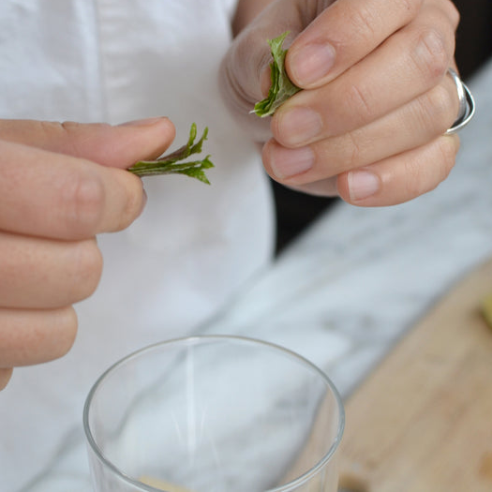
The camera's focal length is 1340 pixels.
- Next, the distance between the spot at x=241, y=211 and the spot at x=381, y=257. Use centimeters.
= 7.2
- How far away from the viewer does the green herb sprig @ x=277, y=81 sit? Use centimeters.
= 37.0
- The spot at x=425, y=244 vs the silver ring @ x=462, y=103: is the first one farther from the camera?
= yes
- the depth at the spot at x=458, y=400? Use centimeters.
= 46.1
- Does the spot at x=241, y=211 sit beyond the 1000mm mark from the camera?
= no
